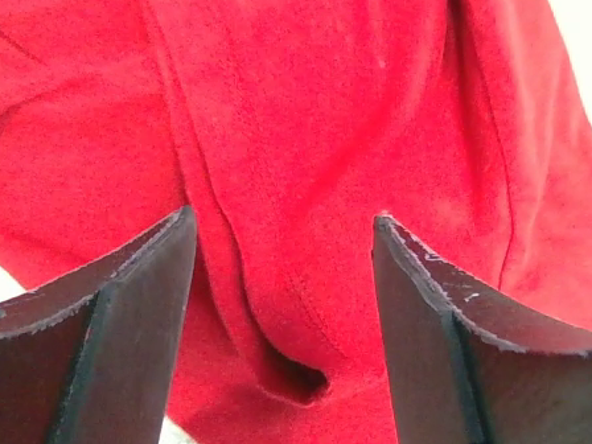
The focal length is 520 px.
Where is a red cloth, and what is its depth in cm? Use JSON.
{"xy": [353, 61], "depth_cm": 21.4}
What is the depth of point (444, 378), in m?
0.073
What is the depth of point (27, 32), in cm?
18.0
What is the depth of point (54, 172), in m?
0.183
